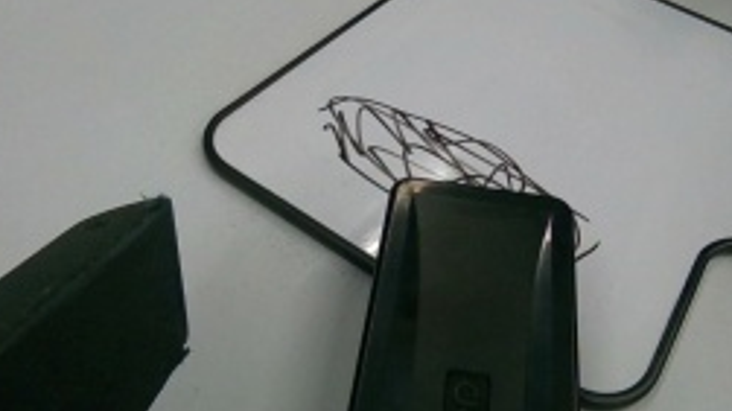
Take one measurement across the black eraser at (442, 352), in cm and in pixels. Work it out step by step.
Real size ≈ 4.9 cm
Endpoints: (360, 352), (575, 352)
Apparent size = 575 - 360 = 215 px
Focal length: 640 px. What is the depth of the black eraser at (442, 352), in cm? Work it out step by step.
Depth = focal length · real size / apparent size = 640 · 4.9 / 215 = 14.6 cm
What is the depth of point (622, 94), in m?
0.255
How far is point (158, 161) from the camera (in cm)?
20.8
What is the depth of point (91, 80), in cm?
23.0
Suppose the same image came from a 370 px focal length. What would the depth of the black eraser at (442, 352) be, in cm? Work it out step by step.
Depth = focal length · real size / apparent size = 370 · 4.9 / 215 = 8.4 cm
